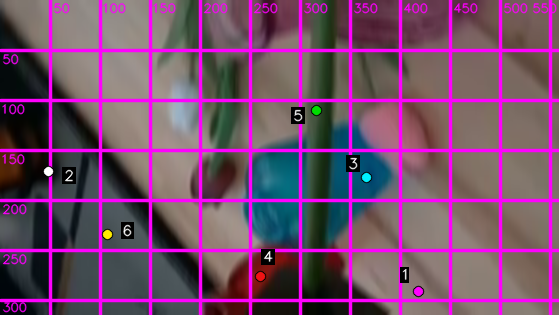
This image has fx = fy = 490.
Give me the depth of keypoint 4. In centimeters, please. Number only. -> 35.5
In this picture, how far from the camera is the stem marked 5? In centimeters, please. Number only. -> 8.9
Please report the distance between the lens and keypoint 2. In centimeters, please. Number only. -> 297.7
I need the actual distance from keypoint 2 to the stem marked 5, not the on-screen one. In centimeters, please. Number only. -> 322.8
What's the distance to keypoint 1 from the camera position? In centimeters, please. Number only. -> 34.8
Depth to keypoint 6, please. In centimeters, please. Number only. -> 282.0
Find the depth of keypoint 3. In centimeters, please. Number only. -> 29.8
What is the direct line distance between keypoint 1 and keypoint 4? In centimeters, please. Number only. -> 11.7
